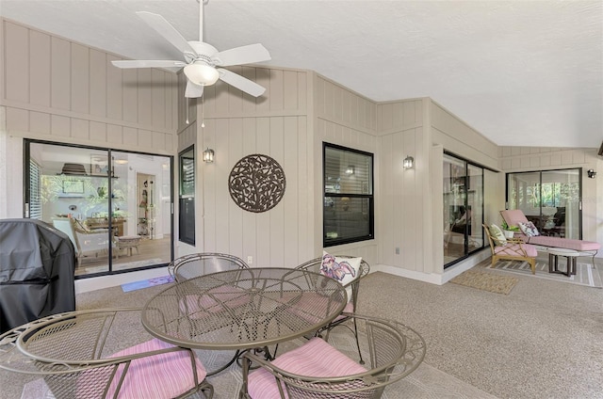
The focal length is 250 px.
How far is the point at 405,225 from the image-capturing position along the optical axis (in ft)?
14.8

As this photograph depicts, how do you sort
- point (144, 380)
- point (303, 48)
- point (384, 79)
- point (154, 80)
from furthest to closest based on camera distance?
point (154, 80) > point (384, 79) > point (303, 48) > point (144, 380)

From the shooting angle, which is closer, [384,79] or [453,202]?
[384,79]

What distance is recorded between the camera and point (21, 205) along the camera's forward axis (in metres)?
3.43

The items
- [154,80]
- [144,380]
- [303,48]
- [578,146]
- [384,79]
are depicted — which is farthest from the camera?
[578,146]

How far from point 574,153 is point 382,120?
5833mm

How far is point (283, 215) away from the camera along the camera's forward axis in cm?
380

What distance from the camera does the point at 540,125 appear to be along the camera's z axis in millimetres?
5043

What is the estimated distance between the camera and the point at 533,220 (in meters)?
7.30

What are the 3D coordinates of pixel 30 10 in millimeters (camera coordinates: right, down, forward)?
(-3145, -2193, 2936)

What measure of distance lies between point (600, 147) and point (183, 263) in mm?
8815

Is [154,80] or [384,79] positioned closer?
[384,79]

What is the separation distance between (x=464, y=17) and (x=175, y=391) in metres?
3.62

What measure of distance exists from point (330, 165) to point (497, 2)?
2.58 m

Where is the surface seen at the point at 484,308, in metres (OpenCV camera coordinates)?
(2.33, 1.38, 3.21)

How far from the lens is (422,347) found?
123 cm

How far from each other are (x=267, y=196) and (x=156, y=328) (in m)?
2.55

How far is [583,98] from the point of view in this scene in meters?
3.58

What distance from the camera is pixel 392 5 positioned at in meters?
2.31

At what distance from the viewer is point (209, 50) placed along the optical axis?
6.60ft

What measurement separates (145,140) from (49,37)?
1732 mm

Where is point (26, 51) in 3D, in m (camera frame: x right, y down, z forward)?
(-3.69, -1.99, 3.40)
